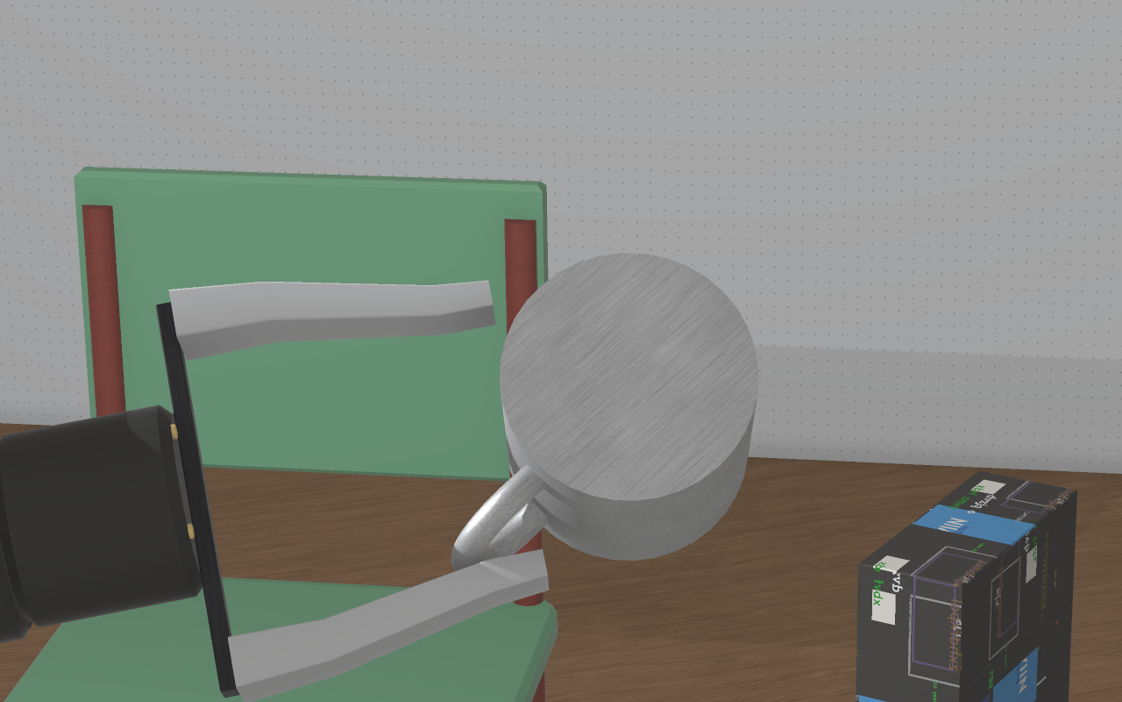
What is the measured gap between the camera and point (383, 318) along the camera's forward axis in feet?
3.47

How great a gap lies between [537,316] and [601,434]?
4.5 cm

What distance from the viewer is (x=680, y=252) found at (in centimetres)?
436.1

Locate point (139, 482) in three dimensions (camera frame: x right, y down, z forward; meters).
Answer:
(-0.135, 0.042, 1.019)

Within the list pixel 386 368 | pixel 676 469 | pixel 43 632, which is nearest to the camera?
pixel 676 469

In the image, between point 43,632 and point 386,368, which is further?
point 43,632

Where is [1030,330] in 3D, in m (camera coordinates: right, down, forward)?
(0.638, -0.028, 4.318)

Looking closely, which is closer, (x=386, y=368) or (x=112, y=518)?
(x=112, y=518)

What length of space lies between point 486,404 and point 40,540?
1.80 meters

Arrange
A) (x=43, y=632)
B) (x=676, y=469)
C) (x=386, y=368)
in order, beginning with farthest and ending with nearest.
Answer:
(x=43, y=632) > (x=386, y=368) > (x=676, y=469)

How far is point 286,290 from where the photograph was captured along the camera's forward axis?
1.06 meters

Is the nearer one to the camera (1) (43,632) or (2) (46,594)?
(2) (46,594)

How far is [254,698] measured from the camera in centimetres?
103.9

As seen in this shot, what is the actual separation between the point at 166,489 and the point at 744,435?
186 millimetres

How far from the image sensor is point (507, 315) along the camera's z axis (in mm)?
2778

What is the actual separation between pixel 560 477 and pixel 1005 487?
3.109 feet

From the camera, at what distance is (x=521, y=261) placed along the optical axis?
9.025ft

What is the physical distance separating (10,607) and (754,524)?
322.6 centimetres

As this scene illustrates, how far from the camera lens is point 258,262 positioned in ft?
9.20

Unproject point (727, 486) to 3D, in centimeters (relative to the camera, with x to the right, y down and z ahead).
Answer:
(5.5, 4.5, 105.1)

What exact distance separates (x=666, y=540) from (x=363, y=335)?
0.12 metres

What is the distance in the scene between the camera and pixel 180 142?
4426 mm

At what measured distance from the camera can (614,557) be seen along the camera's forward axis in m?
1.08
